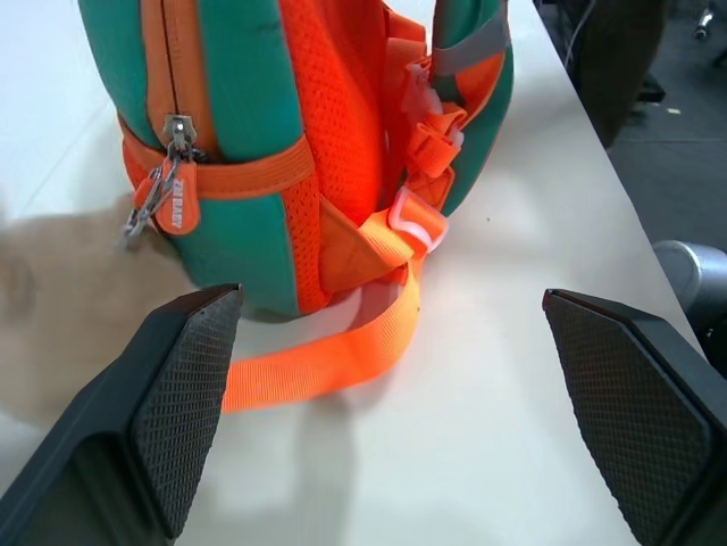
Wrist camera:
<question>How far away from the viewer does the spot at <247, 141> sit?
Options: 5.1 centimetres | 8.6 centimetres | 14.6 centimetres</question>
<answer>14.6 centimetres</answer>
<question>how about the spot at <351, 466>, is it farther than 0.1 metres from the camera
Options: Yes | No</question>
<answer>Yes</answer>
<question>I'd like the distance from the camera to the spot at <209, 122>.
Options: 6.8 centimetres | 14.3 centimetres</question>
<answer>14.3 centimetres</answer>
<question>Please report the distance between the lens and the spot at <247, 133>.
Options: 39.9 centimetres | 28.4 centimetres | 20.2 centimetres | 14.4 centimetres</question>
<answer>14.4 centimetres</answer>
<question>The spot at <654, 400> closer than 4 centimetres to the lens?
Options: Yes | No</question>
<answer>No</answer>
